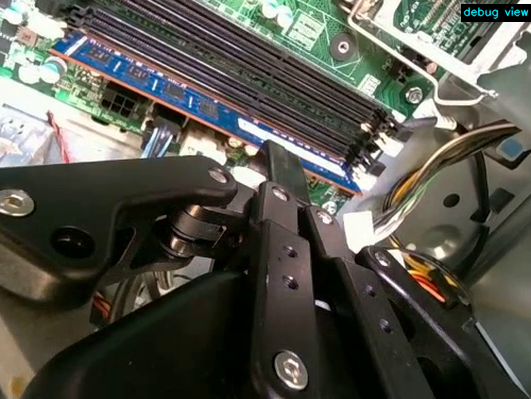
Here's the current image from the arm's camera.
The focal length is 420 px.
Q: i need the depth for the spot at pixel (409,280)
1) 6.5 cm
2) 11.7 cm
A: 2)
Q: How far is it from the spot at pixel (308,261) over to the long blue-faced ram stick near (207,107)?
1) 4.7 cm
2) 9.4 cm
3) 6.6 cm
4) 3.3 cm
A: 2)
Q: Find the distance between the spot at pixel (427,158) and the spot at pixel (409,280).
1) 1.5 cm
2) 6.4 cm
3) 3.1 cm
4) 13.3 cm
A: 4)
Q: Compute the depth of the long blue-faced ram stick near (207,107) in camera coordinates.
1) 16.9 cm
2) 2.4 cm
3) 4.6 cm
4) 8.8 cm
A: 1)
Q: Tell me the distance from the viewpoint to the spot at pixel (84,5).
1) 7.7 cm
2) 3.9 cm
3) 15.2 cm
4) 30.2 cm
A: 3)
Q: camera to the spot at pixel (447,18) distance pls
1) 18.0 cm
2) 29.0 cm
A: 1)
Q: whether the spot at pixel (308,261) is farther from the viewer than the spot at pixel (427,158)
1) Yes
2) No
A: 2)
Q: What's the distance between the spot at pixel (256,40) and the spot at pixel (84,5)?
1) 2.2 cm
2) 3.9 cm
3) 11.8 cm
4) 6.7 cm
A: 4)
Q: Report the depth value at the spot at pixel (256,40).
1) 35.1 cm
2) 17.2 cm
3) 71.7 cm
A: 2)
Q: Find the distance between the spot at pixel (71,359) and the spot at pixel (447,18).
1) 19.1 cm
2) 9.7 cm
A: 1)
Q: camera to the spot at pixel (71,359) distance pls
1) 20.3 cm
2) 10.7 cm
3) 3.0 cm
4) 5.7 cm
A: 4)
